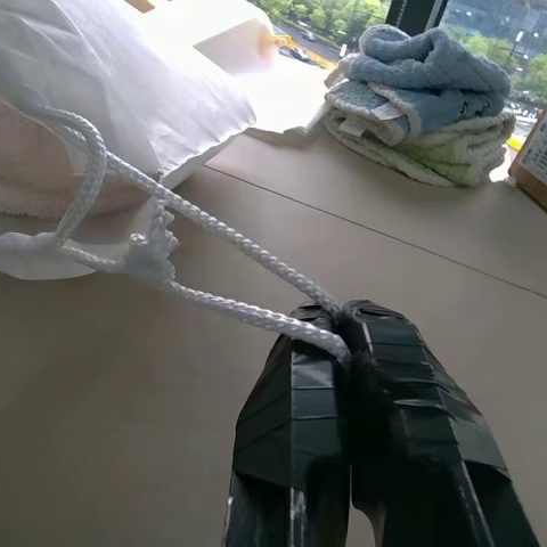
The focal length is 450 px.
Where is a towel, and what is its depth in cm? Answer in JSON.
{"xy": [454, 156], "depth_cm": 34.3}
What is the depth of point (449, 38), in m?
0.325
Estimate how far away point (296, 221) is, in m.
0.260
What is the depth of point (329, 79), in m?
0.373
